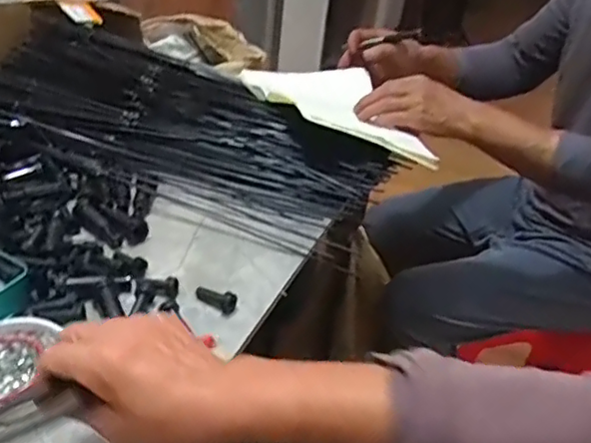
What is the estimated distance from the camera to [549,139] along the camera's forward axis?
2.884 feet

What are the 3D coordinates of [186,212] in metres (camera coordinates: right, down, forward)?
(-0.121, -0.011, 0.679)

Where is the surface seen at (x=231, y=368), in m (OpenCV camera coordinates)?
(-0.039, 0.090, 0.375)

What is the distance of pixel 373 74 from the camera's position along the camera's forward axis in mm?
1077

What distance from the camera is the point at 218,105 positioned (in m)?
0.806

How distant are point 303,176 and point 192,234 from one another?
0.537ft

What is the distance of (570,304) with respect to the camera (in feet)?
3.424

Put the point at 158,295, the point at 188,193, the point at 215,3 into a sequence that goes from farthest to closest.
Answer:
1. the point at 215,3
2. the point at 188,193
3. the point at 158,295

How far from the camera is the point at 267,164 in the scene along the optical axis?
754 millimetres

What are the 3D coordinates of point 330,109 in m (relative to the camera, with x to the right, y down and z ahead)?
(0.053, -0.168, 0.925)

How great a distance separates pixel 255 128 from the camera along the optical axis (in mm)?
786

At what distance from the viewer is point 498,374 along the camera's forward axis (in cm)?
37.7

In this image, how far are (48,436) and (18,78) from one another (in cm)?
58.6

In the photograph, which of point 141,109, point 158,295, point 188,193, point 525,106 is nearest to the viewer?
point 158,295

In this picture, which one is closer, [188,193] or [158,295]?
[158,295]

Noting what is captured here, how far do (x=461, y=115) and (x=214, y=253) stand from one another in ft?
1.432

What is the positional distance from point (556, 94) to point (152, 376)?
106.6cm

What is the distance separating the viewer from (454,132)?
2.824 ft

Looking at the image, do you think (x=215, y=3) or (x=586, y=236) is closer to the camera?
(x=586, y=236)

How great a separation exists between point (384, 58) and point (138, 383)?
830 millimetres

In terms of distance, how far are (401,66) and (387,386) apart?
795 millimetres

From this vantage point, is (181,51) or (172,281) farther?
(181,51)

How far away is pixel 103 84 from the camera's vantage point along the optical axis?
2.717ft
